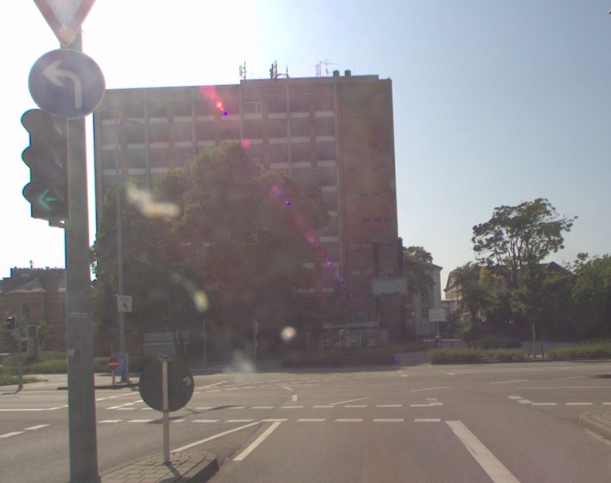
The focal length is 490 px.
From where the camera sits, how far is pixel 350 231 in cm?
7101

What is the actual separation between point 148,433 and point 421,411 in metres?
4.79

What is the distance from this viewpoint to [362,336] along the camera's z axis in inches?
1588

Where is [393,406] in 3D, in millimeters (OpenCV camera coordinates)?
(1823, 3360, 9696)

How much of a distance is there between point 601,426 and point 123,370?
20549 mm

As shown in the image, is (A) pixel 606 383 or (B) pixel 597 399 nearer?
(B) pixel 597 399

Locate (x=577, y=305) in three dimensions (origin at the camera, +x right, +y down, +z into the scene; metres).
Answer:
(20.11, 4.50, 33.72)

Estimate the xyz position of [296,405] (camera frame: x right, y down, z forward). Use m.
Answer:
(-0.19, 3.65, 10.79)

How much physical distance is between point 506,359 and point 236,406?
21.1m

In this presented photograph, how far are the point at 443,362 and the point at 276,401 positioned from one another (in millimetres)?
19123

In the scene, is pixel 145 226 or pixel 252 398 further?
pixel 145 226

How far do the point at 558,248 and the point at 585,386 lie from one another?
164 ft

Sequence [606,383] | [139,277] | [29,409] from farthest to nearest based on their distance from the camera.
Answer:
[139,277] > [29,409] > [606,383]

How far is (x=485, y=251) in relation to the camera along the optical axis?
198 ft

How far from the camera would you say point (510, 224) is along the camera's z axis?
5758 centimetres

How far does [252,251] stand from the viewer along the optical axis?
4304 cm

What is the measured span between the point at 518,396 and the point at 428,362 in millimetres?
20048

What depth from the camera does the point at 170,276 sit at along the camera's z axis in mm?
41543

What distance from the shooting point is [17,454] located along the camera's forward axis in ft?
23.3

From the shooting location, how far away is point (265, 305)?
43407 mm

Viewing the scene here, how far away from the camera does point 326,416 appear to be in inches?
340

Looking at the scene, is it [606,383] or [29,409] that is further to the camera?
[29,409]

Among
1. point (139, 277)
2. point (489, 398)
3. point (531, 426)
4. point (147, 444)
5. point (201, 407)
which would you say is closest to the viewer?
point (531, 426)
